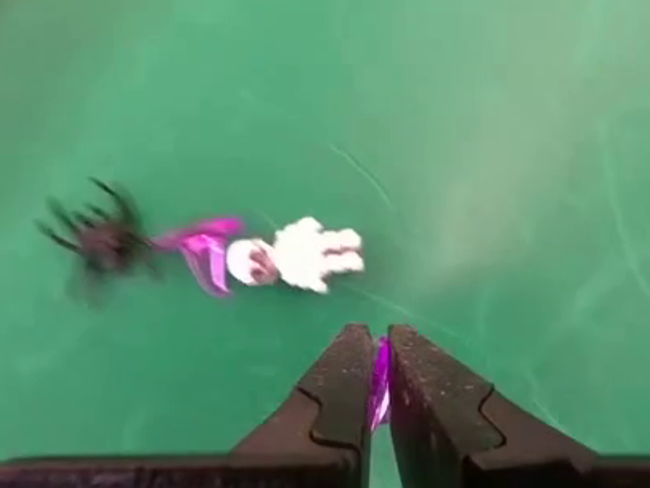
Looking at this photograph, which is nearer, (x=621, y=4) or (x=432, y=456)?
(x=432, y=456)

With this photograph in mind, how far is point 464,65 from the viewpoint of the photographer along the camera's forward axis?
15.7 cm

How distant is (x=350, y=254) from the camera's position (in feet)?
0.489

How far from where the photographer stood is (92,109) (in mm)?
153

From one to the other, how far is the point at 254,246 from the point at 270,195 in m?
0.017

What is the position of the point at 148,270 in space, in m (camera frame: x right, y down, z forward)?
(-0.052, 0.008, 0.153)

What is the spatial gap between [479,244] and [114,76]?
11.9cm

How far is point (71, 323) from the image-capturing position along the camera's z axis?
0.152 meters

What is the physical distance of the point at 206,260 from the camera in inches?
5.99

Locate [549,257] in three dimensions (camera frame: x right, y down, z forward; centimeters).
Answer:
(6.8, 0.4, 15.7)

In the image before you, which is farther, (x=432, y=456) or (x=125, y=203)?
(x=125, y=203)

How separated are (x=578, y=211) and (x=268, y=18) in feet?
0.360

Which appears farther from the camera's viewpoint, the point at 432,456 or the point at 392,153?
the point at 392,153

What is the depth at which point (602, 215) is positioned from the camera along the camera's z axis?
158 mm

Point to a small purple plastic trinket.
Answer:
(379,382)

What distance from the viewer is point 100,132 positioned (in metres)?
0.153

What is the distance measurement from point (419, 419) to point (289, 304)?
3.27 inches

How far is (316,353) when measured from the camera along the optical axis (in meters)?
0.154
